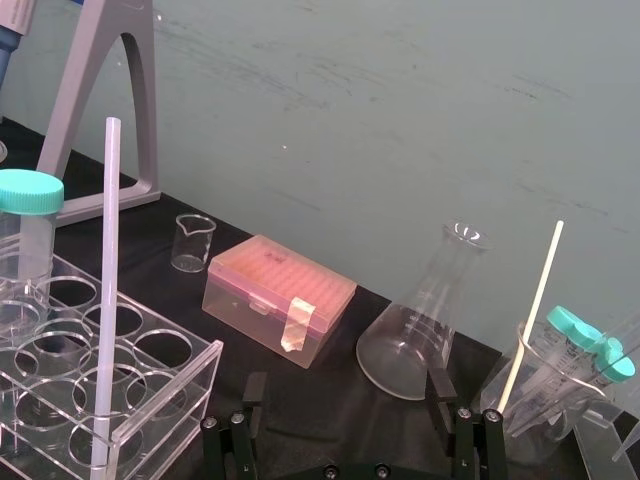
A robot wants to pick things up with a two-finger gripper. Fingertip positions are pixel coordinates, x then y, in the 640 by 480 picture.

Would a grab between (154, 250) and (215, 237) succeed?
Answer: Yes

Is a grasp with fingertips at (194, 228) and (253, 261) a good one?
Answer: No

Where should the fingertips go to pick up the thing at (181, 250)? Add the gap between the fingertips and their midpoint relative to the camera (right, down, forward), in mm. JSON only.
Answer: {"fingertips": [[161, 242], [220, 252]], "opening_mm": 60, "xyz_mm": [-138, 1, 409]}

